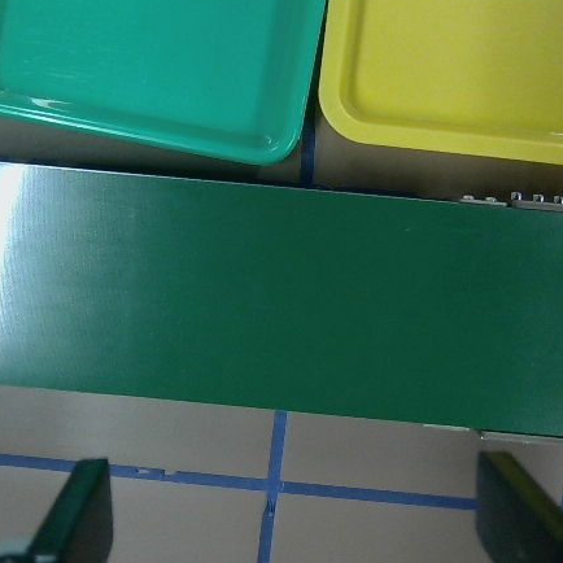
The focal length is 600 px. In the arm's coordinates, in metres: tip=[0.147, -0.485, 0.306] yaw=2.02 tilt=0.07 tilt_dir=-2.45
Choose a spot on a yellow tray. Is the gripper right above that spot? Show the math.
Yellow tray: pixel (509, 49)
Spot straight below the gripper: (270, 322)
Error right in the image: about 0.178 m
Error up in the image: about 0.189 m
Image right, in the arm's axes = (cos(yaw), sin(yaw)) = (cos(2.02), sin(2.02)) = (-0.434, 0.901)
Image up, in the arm's axes = (-sin(yaw), cos(yaw)) = (-0.901, -0.434)
Move = error right * image right + error up * image up = 0.178 * (-0.434, 0.901) + 0.189 * (-0.901, -0.434) = (-0.248, 0.078) m
New position = tip + move = (0.147, -0.485) + (-0.248, 0.078) = (-0.101, -0.407) m
Distance to move = sqrt((-0.248)^2 + 0.078^2) = 0.260 m
Lined up (within 0.02 m)? 0.260 >= 0.02, so no
